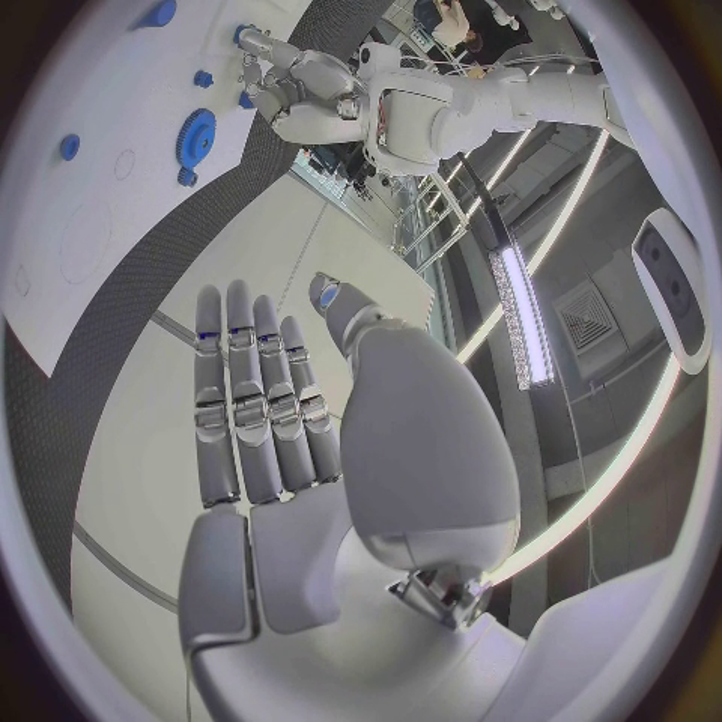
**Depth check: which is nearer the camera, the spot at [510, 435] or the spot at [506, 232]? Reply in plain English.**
Closer: the spot at [506, 232]

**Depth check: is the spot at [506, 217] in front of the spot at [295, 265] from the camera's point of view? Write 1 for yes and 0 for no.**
0

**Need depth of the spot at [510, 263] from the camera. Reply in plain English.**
0.51m.

